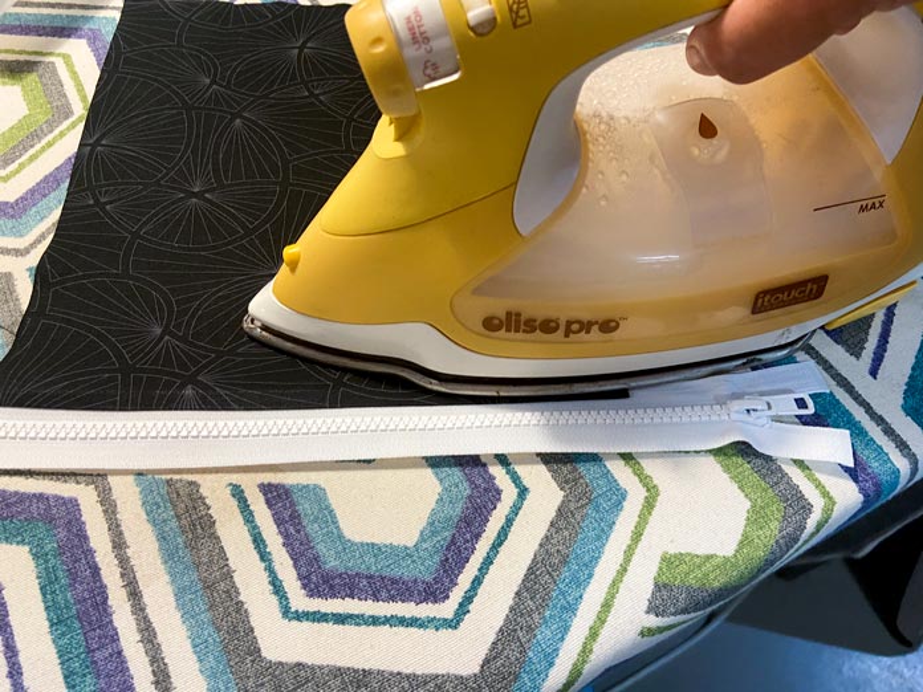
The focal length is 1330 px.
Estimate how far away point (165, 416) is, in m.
0.476
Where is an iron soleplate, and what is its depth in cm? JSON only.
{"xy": [509, 382], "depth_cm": 49.1}
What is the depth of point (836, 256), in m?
0.482
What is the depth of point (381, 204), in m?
0.439
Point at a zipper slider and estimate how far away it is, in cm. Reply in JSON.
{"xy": [769, 407], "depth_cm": 48.9}
